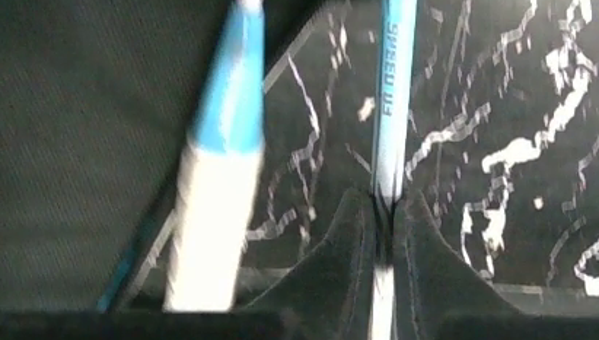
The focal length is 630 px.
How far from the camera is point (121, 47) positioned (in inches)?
8.36

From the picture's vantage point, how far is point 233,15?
0.187 metres

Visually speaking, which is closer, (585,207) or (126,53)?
(126,53)

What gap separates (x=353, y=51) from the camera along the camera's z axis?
211 mm

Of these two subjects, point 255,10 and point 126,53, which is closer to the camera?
point 255,10

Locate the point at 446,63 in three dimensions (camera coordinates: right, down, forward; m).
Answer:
(0.051, -0.037, 0.212)

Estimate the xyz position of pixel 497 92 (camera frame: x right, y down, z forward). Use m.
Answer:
(0.071, -0.028, 0.218)

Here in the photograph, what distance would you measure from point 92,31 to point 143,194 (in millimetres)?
67

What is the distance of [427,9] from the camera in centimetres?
19.9

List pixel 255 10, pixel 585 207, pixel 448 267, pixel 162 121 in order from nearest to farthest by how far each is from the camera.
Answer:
1. pixel 448 267
2. pixel 255 10
3. pixel 162 121
4. pixel 585 207

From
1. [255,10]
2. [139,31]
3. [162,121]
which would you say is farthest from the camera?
[162,121]

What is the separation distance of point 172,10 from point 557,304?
219 mm

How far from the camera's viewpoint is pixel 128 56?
0.214 metres

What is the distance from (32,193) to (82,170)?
2.2 cm

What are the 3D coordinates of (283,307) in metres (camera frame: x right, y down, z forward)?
(-0.002, 0.017, 0.083)

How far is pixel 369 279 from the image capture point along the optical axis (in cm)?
9.5

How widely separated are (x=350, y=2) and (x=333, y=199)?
0.085 meters

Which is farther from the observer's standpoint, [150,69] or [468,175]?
[468,175]

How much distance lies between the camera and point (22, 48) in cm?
21.3

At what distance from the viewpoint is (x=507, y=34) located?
8.01 inches

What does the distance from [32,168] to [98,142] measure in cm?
2.7

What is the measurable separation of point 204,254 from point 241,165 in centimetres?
4.0

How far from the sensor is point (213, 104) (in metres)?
0.193
